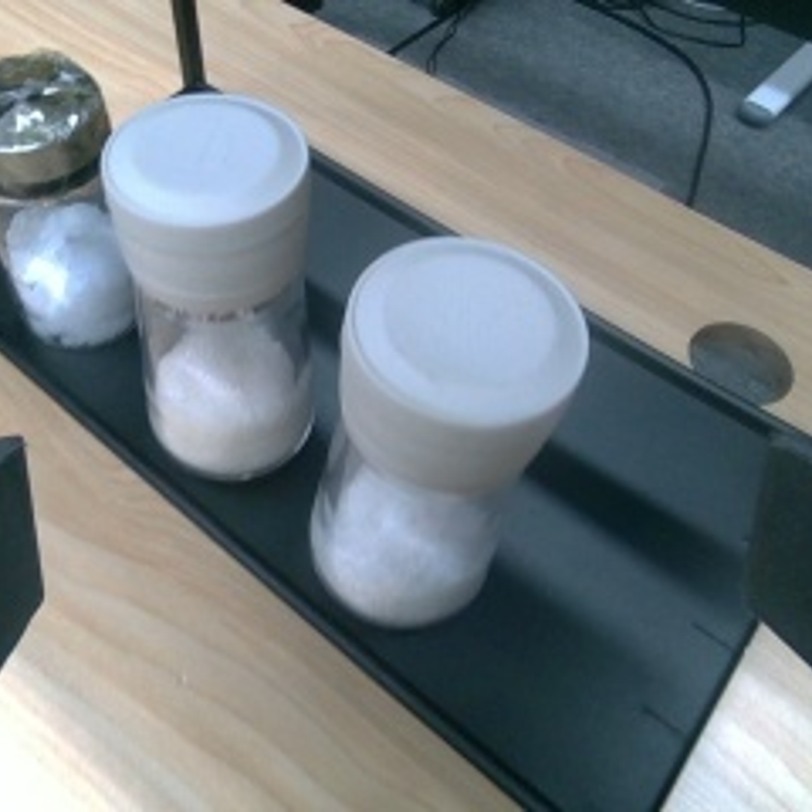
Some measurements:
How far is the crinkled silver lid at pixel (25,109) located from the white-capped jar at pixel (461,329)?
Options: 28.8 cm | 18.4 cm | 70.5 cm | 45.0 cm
18.4 cm
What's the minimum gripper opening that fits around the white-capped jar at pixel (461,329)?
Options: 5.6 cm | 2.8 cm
5.6 cm
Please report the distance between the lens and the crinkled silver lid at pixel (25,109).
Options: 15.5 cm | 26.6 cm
26.6 cm
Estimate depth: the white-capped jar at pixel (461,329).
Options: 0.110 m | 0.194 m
0.194 m
